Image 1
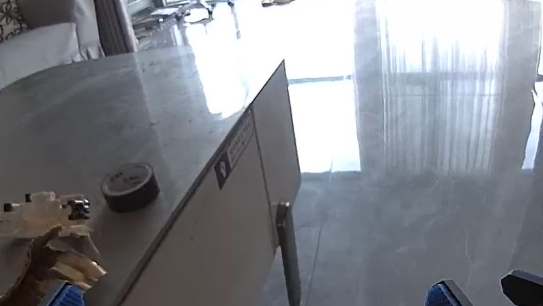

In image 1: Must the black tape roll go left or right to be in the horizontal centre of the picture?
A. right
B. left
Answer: A
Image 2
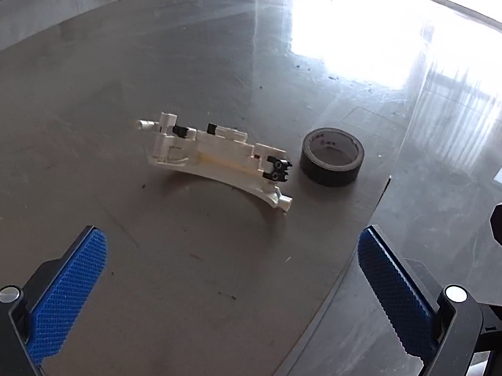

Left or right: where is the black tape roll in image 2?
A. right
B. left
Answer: A
